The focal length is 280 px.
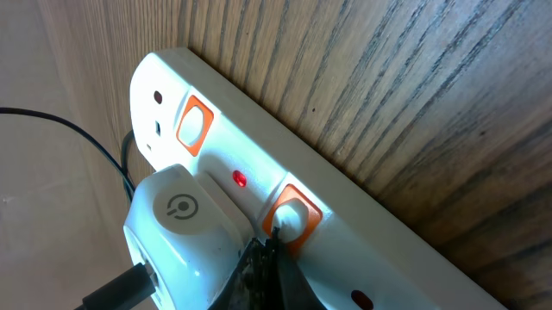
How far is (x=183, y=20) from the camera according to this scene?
131mm

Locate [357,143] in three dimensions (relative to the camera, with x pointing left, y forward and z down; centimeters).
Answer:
(-2.7, 9.1, -0.3)

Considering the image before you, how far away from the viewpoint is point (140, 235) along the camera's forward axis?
3.39 inches

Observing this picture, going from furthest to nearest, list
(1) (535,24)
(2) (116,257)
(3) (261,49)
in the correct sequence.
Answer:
(2) (116,257), (3) (261,49), (1) (535,24)

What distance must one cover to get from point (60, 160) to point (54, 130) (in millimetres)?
63

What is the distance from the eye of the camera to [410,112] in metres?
0.08

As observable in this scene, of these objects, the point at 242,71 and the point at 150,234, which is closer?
the point at 150,234

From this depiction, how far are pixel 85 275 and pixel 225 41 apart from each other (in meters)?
0.83

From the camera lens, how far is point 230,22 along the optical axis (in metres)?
0.11

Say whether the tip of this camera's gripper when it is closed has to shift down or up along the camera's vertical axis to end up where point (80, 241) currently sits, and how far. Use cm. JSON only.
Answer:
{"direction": "down", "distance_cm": 15.7}

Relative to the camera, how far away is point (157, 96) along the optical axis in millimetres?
122

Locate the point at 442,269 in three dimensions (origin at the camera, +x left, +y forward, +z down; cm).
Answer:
(-4.8, 8.0, 3.3)

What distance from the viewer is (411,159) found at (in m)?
0.08

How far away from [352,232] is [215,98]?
0.07 meters

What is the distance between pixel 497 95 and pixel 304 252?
6.8 cm

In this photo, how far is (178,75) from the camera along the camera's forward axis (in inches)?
4.55

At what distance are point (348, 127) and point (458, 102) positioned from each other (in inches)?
1.24

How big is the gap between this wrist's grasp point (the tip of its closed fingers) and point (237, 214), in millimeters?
18

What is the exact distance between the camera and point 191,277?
0.08m

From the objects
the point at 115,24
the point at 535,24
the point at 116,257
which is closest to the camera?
the point at 535,24

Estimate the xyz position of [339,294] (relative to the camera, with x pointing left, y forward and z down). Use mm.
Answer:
(-20, 86, 44)

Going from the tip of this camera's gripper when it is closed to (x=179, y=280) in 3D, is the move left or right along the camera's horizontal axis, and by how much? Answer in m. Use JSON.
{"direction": "left", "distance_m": 0.028}

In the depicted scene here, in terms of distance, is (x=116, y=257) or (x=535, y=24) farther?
(x=116, y=257)

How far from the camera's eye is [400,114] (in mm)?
78

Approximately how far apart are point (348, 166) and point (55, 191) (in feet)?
1.80

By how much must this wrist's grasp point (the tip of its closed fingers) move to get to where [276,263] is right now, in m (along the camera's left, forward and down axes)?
(-0.001, -0.019, -0.005)

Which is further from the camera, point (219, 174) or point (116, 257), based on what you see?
point (116, 257)
